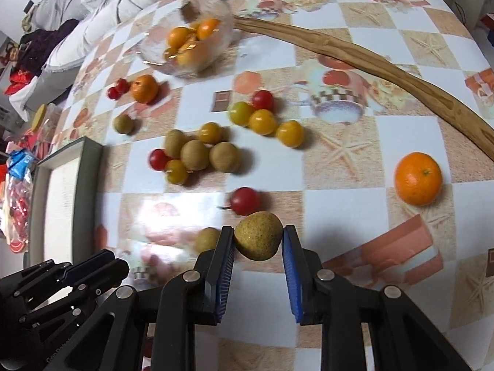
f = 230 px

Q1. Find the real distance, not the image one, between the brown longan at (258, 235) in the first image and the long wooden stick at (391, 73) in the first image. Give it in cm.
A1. 18.5cm

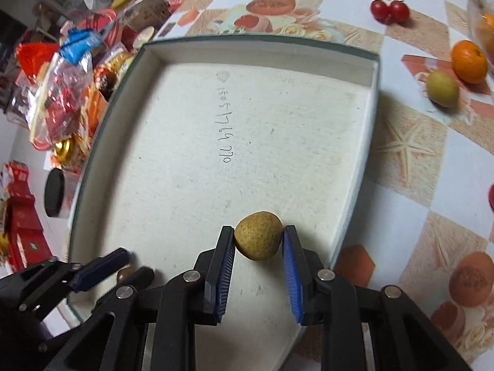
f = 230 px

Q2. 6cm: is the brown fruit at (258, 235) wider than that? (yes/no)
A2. no

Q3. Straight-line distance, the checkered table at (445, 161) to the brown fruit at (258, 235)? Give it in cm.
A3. 13.4cm

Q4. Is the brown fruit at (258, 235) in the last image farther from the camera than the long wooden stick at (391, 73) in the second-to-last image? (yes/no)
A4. no

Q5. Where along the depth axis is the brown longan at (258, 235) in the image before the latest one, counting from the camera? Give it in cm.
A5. 10.6cm

